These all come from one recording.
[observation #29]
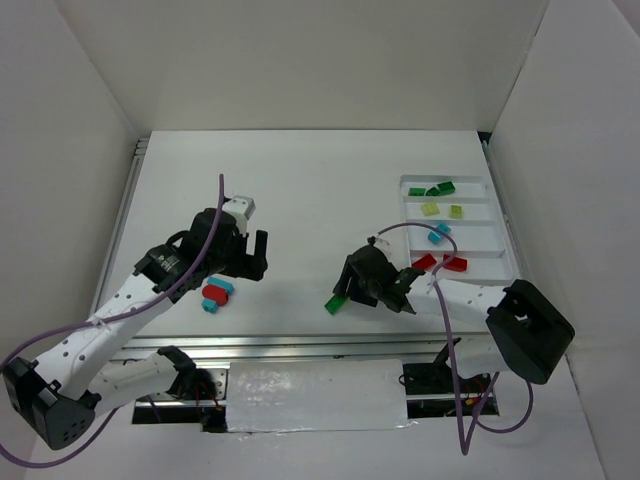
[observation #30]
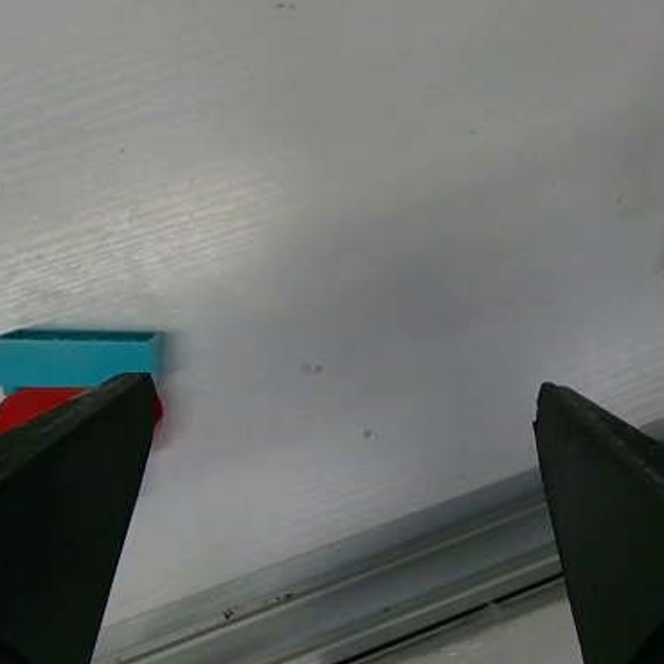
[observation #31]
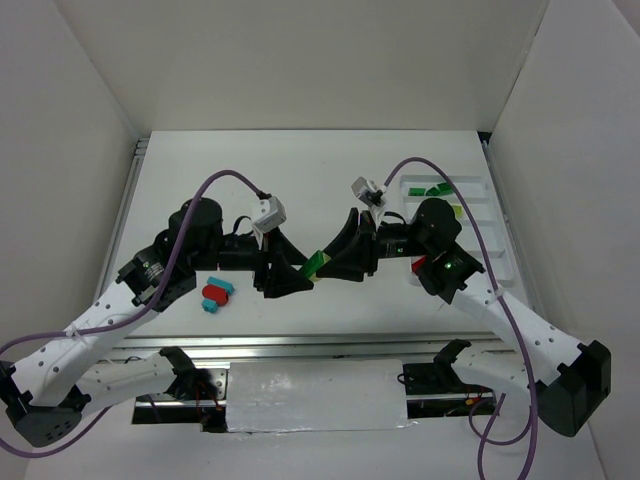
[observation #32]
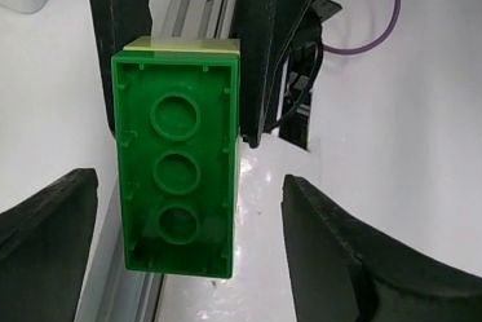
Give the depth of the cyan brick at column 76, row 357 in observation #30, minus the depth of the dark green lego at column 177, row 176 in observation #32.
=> 13.7cm
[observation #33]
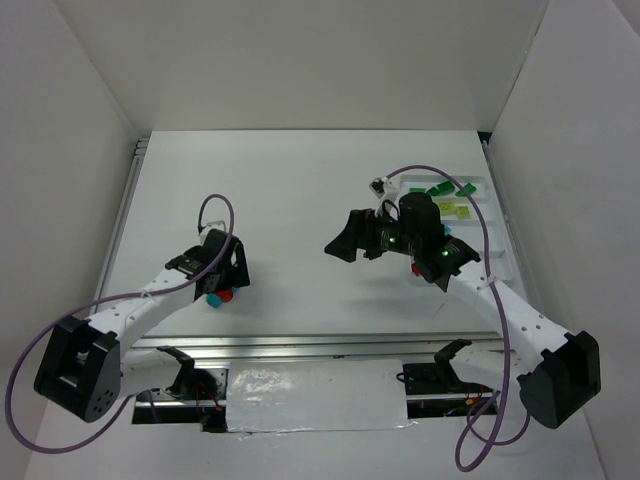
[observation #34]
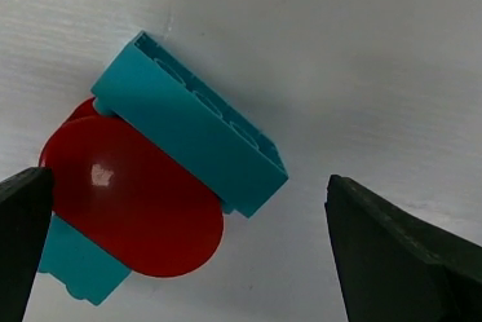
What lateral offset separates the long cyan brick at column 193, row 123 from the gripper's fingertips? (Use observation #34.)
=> Right by 0.2cm
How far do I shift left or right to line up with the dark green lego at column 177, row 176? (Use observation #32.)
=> Left by 0.2cm
